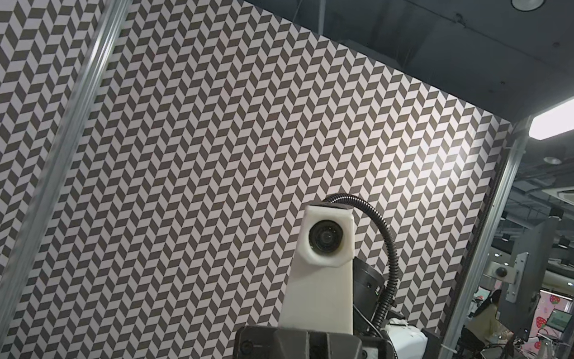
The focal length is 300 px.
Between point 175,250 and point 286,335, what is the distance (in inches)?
25.30

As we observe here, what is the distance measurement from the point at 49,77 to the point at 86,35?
120 millimetres

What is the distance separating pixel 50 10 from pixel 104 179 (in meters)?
0.32

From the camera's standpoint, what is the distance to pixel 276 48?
0.78 meters

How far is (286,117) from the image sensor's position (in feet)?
2.52

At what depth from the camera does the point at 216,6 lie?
31.27 inches

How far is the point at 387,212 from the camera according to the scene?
739 mm

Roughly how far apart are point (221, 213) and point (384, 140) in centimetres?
43.9

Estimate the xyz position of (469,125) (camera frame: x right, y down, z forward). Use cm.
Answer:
(46.8, -12.8, 75.5)

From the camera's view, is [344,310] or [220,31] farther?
[220,31]

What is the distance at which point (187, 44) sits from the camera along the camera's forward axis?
787 mm

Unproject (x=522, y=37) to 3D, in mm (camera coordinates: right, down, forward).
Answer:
(1941, -1090, 2473)

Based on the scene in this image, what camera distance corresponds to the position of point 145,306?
734 millimetres

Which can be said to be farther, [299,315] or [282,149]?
[282,149]

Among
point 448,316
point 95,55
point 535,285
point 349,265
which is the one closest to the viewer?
point 349,265

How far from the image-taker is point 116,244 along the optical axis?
29.49 inches

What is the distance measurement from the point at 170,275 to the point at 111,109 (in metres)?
0.39

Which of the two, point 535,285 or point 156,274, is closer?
point 535,285

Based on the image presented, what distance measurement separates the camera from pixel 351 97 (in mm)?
768

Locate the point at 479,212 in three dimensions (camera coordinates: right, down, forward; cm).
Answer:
(49.1, 7.7, 73.1)

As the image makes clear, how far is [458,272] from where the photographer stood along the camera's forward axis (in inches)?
28.16

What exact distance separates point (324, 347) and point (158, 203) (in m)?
0.68

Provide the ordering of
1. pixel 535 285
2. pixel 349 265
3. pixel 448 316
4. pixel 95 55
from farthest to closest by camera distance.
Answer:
1. pixel 95 55
2. pixel 448 316
3. pixel 535 285
4. pixel 349 265
